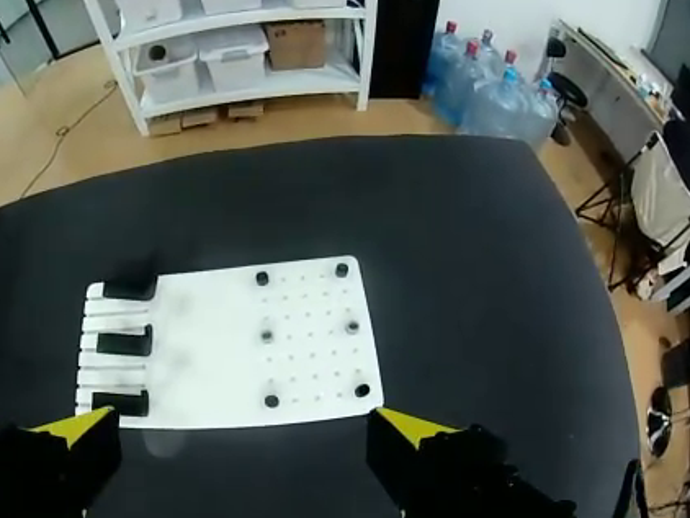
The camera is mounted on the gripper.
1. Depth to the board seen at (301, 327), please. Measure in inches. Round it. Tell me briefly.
Roughly 12 inches from the viewpoint.
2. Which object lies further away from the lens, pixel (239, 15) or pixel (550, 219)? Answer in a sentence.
My answer is pixel (239, 15).
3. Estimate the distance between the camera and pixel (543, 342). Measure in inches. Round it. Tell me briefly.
14 inches.
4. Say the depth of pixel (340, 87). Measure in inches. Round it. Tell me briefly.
About 63 inches.
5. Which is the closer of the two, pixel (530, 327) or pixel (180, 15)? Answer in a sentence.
Pixel (530, 327) is closer to the camera.
